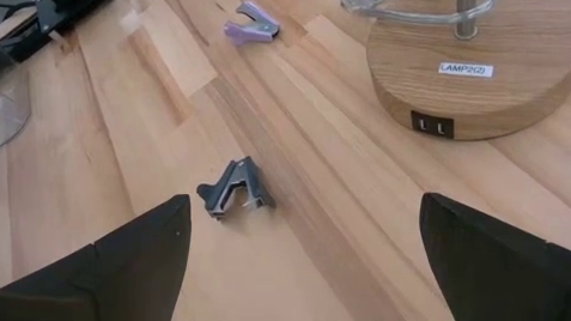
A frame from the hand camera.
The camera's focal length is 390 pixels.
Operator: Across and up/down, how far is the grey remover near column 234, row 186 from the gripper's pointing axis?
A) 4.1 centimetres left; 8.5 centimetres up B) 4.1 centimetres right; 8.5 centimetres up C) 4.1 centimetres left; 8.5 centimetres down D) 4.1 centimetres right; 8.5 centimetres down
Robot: C)
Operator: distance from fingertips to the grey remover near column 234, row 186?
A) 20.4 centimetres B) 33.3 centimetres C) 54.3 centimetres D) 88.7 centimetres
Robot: A)
